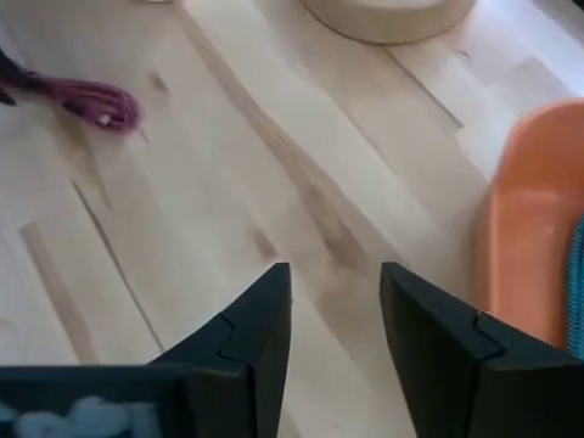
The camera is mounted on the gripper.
What distance separates the orange bin at x=552, y=207 from the camera? -> Somewhere near 22.7 centimeters.
is the camera less than 10 centimeters away from the spot at x=66, y=258
(yes/no) -> No.
Length of the straight line joining the spot at x=5, y=224 and the orange bin at x=552, y=207? -> 34.3 centimeters
The spot at x=342, y=195 and the spot at x=270, y=194: distance? -> It comes to 4.5 centimeters.
Please report how much more distance separates the camera from the spot at x=5, y=224 than from the spot at x=507, y=281. -> Just about 4.4 centimeters.
The spot at x=127, y=262 is how far from the camera? -> Maybe 24.8 centimeters.
So how far away from us is the spot at x=270, y=194 in this picture? -> Close to 25.1 centimeters.
Give me the depth of the spot at x=342, y=195. -> Around 24.6 centimeters.
